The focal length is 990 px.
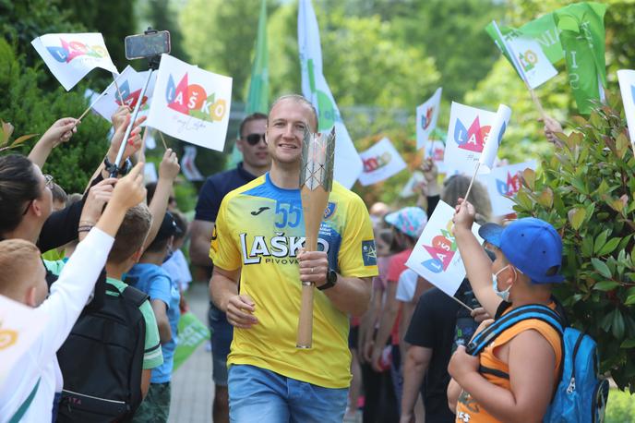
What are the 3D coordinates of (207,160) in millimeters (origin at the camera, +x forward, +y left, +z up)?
(34000, 3795, 1763)

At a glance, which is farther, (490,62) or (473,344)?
(490,62)

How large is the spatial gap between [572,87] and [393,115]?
32.9 metres

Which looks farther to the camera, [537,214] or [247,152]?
[247,152]

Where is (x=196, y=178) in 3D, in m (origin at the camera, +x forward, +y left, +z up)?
(15.02, 1.85, 0.50)

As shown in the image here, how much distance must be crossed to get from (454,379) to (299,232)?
4.11ft

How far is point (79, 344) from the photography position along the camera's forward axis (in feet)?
14.2

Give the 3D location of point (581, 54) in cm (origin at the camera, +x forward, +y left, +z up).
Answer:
(663, -177, 106)

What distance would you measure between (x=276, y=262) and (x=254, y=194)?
0.40m

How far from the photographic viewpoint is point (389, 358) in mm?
8375

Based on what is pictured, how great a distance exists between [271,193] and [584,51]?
9.06 ft

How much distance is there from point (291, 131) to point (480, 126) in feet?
6.03

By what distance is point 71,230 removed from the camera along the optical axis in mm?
4398

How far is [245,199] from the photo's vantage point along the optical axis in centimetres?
504

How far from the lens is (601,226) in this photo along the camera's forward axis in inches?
168

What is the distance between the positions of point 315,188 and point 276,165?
0.59 m

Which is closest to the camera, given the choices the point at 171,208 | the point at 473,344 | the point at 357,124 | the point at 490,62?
the point at 473,344

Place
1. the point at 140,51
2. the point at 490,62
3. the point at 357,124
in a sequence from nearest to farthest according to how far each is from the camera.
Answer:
the point at 140,51
the point at 357,124
the point at 490,62

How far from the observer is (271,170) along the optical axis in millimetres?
5172

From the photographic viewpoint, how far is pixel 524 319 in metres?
3.79

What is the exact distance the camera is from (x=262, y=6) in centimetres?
1023

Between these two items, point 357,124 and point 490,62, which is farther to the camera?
point 490,62

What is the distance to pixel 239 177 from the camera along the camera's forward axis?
7285mm
